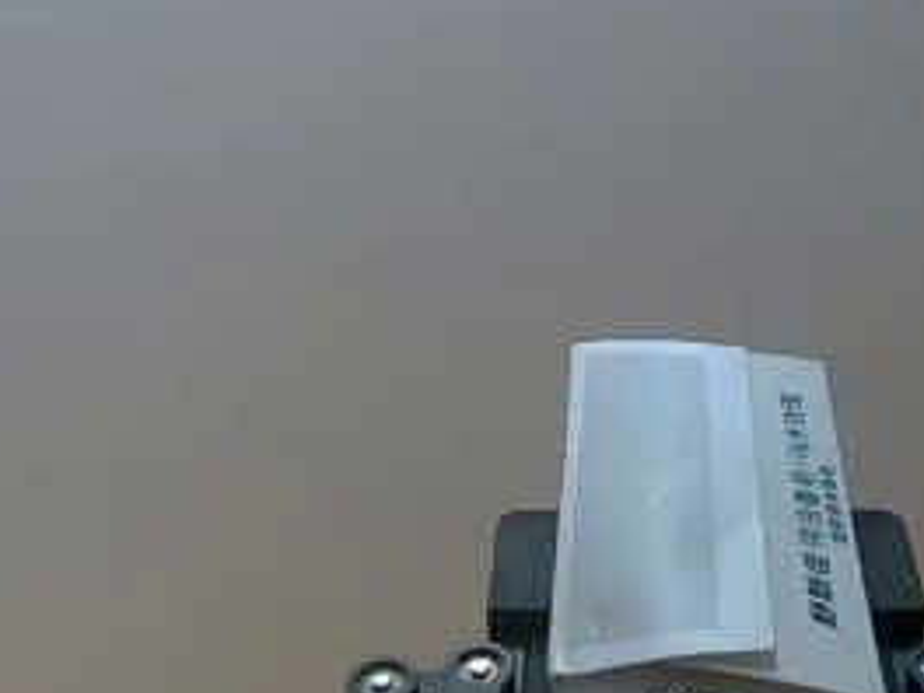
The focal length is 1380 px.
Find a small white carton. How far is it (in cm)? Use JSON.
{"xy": [719, 684], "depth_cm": 14.3}
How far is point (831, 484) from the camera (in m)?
0.163
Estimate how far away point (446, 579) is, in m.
0.459
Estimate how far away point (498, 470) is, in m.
0.453
